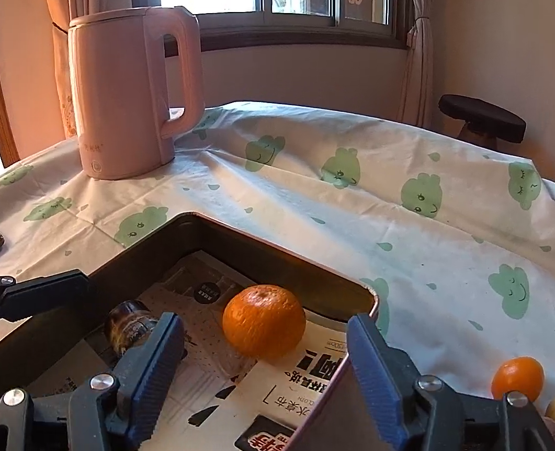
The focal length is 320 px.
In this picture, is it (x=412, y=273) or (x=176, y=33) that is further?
(x=176, y=33)

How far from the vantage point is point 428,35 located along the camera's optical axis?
5.747 feet

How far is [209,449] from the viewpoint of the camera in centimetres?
13.0

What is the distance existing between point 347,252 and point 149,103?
28.8 centimetres

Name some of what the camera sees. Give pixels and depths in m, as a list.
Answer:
- metal tin [176, 226]: 0.221 m
- orange [264, 328]: 0.159 m

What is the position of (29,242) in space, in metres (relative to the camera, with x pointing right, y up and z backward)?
(-0.259, -0.016, -0.263)

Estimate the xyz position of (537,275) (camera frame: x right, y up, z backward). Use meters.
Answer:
(0.248, -0.045, -0.228)

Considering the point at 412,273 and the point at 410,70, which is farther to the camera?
the point at 410,70

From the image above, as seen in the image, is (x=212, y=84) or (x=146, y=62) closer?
(x=146, y=62)

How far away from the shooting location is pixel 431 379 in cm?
7.4

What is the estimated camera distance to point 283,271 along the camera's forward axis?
20.1 cm

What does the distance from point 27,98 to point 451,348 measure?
45.27 inches

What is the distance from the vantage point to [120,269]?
0.188m

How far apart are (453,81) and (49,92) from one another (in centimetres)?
245.8

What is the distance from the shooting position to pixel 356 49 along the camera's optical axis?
1.580 metres

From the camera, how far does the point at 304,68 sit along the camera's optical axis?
1.411 meters

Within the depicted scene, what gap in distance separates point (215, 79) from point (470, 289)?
119.3 centimetres

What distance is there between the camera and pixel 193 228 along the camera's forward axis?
0.754 feet
